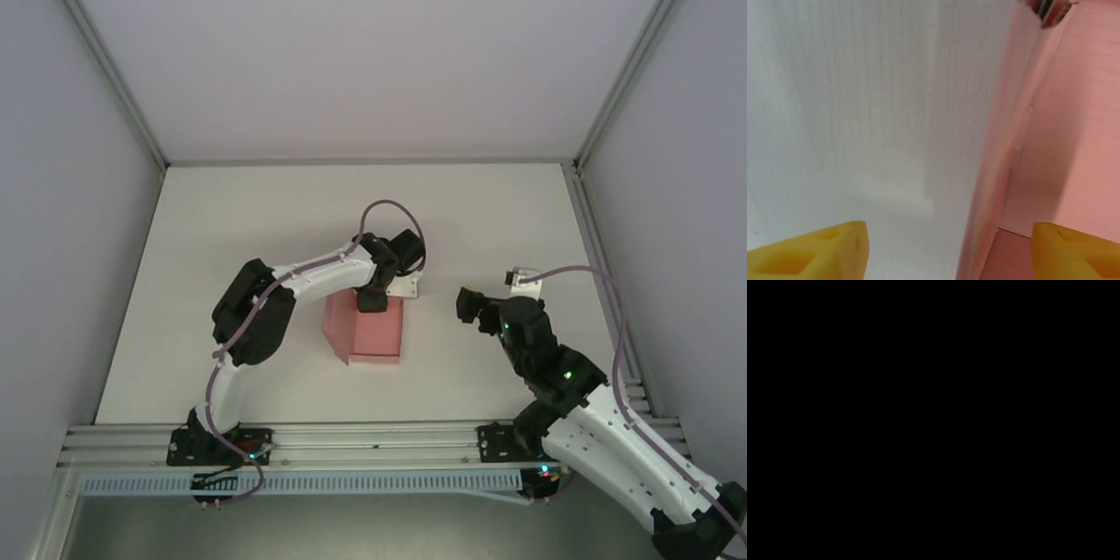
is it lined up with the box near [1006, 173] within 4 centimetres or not Yes
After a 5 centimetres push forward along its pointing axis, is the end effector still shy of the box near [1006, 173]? No
